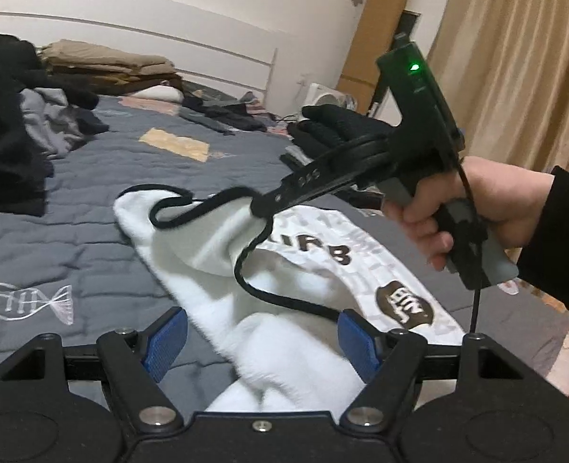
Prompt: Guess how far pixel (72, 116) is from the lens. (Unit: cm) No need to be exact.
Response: 67 centimeters.

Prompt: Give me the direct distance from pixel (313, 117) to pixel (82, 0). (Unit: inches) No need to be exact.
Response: 51 inches.

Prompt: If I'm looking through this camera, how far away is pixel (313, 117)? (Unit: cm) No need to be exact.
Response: 100 centimeters.

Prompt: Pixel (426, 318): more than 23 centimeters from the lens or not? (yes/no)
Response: Yes.

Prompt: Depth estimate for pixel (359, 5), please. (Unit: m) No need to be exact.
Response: 2.05 meters.

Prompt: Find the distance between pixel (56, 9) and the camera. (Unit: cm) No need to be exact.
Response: 116 centimeters.

